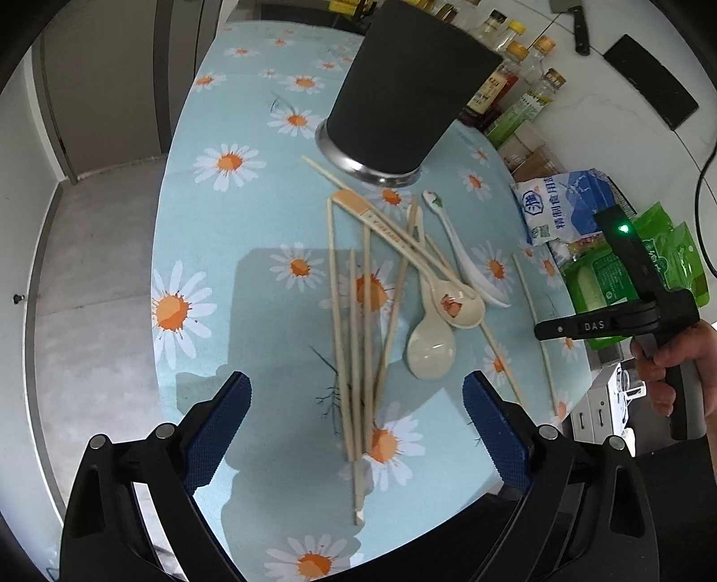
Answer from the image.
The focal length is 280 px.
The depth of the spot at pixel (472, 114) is 381mm.
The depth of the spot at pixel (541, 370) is 245mm.
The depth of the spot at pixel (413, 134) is 201mm.
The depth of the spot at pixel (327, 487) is 138mm.
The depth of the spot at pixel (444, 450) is 174mm.
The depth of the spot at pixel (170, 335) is 137mm.
